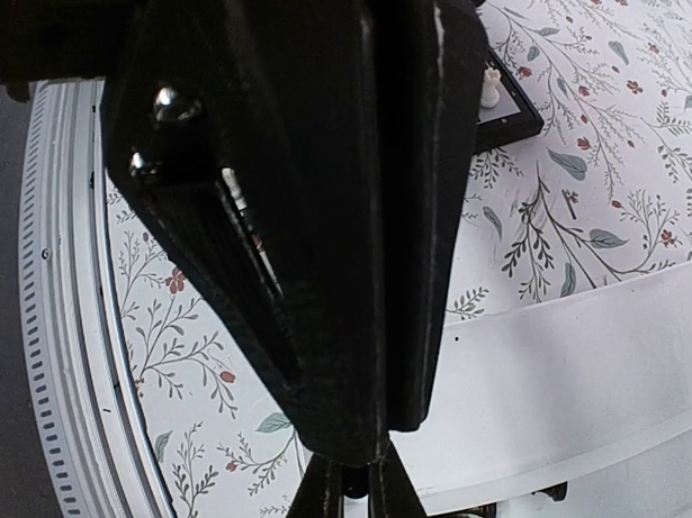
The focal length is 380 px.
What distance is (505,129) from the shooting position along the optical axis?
237 mm

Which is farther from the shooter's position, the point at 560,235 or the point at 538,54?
the point at 538,54

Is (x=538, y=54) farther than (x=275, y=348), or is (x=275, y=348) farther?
(x=538, y=54)

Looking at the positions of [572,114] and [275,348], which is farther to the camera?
[572,114]

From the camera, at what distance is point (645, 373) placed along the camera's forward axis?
7.57 inches

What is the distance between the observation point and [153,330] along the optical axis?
0.823 ft

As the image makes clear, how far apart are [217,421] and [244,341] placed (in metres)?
0.201

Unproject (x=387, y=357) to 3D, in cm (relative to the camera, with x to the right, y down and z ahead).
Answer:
(0.7, 1.6, 6.2)

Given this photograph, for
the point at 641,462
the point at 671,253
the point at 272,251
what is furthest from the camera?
the point at 671,253

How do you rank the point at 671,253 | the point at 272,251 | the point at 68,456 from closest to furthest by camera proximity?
the point at 272,251
the point at 671,253
the point at 68,456

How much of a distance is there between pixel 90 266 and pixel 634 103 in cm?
48.2

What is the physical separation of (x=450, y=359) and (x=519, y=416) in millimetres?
57

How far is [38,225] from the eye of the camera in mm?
296

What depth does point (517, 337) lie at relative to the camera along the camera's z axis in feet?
0.704

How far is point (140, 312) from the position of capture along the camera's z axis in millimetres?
256

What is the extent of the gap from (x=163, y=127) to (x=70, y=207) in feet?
1.118

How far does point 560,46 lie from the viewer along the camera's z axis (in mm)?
268

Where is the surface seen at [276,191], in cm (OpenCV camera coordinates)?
(-0.7, -0.7, 4.0)

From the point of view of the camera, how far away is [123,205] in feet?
0.930

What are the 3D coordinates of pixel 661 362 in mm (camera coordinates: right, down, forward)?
(213, 70, 192)

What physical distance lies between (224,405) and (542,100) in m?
0.322

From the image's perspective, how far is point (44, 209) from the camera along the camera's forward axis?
0.983 feet

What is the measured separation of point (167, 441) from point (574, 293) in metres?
0.292
